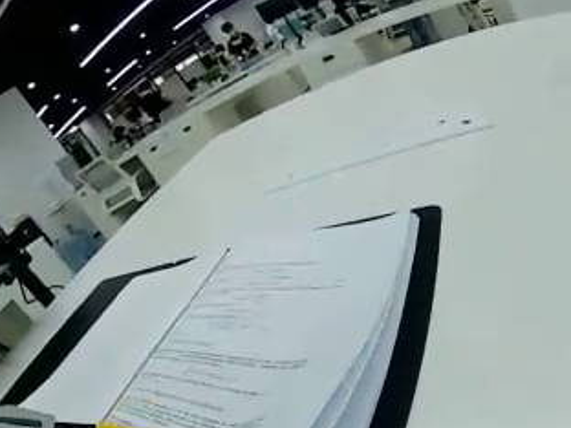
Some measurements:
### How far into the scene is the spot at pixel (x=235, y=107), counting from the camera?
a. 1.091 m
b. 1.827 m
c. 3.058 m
c. 3.058 m

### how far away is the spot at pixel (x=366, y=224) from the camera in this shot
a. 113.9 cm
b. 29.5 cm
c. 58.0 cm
b. 29.5 cm

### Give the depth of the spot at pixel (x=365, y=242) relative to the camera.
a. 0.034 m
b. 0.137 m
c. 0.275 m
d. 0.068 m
c. 0.275 m

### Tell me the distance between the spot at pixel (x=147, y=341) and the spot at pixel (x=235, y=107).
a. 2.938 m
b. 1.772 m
a. 2.938 m

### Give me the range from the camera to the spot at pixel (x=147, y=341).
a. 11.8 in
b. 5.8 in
a. 11.8 in

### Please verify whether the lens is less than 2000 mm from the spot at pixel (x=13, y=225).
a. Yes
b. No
b. No

